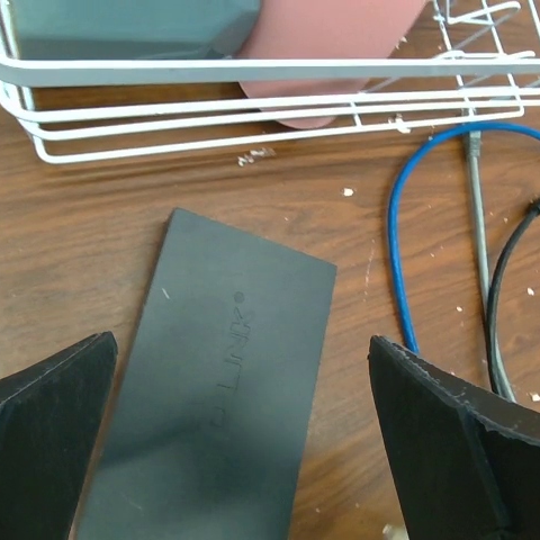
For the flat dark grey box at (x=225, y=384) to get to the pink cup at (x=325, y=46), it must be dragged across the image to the right.
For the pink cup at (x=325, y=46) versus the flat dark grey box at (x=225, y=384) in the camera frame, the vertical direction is up.
